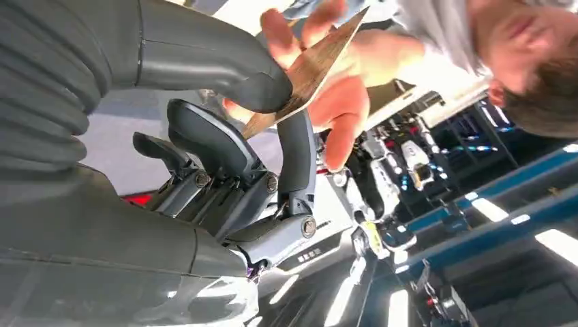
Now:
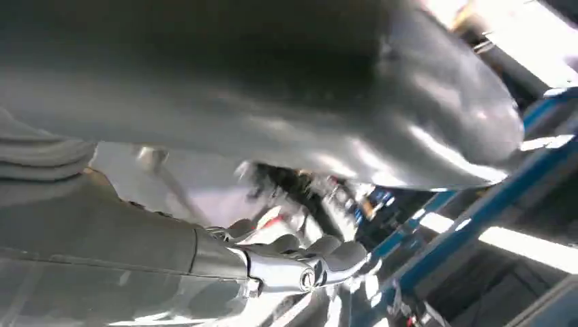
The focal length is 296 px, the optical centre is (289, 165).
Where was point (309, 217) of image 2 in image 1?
[350, 179]
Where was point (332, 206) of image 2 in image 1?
[379, 171]
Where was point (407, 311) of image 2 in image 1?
[431, 292]
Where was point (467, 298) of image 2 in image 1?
[499, 293]
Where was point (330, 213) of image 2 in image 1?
[375, 179]
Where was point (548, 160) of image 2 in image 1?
out of view
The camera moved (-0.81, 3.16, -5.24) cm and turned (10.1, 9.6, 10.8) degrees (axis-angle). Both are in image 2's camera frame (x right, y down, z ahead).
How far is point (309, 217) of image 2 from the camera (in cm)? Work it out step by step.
Same point in image 1: (350, 179)
Lens distortion: small
With the camera's turn undone = (350, 179) rotated by (-10.1, -9.6, -10.8) degrees = (307, 224)
Shift in y = 224 - 217 = 7 px, too small to triangulate
Depth ≈ 189.6 cm
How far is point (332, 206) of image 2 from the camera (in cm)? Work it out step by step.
Same point in image 1: (379, 171)
Lens distortion: small
With the camera's turn undone = (379, 171) rotated by (-10.1, -9.6, -10.8) degrees = (332, 210)
Shift in y = 210 - 206 = 4 px, too small to triangulate
Depth ≈ 209.2 cm
